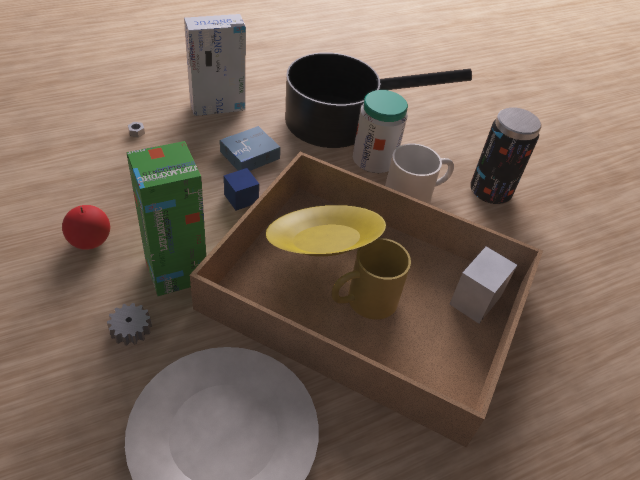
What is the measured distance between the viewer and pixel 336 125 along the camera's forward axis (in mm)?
1070

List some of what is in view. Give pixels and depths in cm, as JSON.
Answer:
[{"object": "jar", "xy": [505, 155], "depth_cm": 96.6}]

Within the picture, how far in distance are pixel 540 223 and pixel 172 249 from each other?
2.007 ft

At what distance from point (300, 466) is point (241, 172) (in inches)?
18.74

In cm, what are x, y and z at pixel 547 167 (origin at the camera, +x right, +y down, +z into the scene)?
(42.3, -13.5, 113.1)

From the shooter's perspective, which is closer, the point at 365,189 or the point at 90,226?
the point at 90,226

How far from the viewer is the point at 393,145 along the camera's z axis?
102.7 centimetres

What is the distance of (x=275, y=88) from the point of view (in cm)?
122.0

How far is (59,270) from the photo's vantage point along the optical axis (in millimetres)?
863

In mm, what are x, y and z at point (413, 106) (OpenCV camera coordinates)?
(188, -269, 1223)

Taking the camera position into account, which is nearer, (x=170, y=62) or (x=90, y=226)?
(x=90, y=226)

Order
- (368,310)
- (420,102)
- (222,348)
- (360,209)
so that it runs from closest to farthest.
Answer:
(222,348) → (368,310) → (360,209) → (420,102)

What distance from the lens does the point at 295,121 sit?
3.607 feet

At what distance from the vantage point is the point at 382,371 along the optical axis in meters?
0.720

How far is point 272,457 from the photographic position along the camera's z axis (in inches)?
27.78

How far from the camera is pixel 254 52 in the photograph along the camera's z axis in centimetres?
130.3

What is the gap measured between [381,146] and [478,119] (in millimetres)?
300

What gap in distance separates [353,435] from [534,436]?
22.9cm
